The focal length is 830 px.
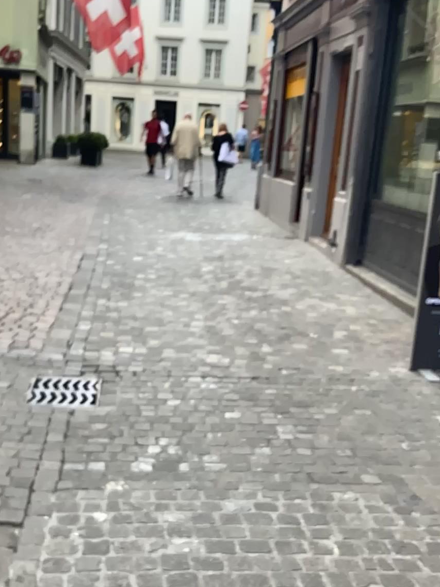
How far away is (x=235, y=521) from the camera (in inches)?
119

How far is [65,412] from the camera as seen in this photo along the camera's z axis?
4026mm

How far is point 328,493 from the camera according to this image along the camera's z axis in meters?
3.32

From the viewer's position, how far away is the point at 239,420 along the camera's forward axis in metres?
4.07

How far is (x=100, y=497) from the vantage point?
313 cm

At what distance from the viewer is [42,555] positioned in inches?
105
